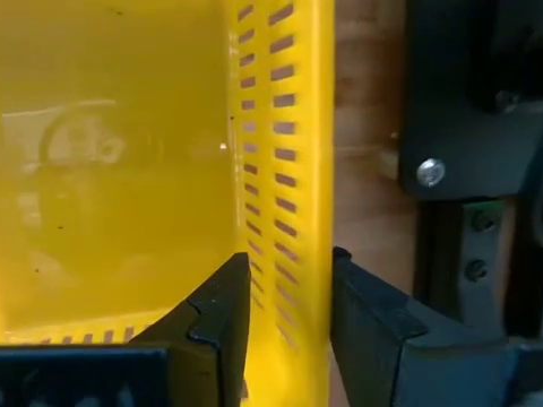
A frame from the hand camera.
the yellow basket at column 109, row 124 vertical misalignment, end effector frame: Up by 3.7 centimetres
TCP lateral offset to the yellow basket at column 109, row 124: Left by 6.2 centimetres
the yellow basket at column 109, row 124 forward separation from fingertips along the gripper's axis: 3.6 centimetres
